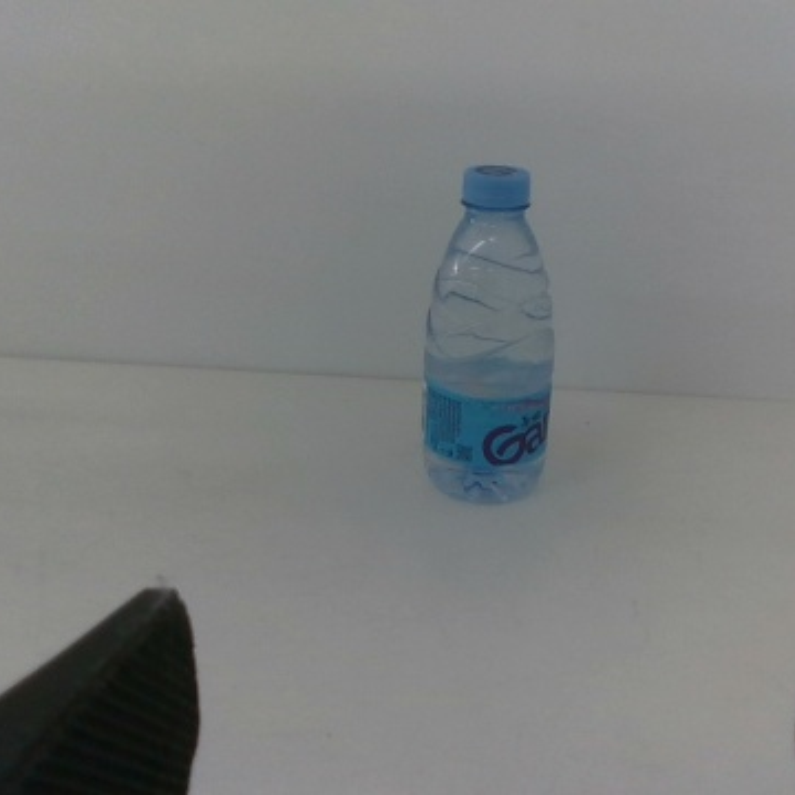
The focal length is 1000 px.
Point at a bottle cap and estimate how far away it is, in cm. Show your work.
Location: (495, 184)
Edges: (462, 187), (528, 187)
Span in pixels = 528 - 462 = 66 px
True span ≈ 3.1 cm
Depth = focal length · true span / span in pixels = 1000 · 3.1 / 66 = 47.0 cm
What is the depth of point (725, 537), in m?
0.495
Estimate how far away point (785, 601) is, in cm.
44.7
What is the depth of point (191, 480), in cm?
52.6
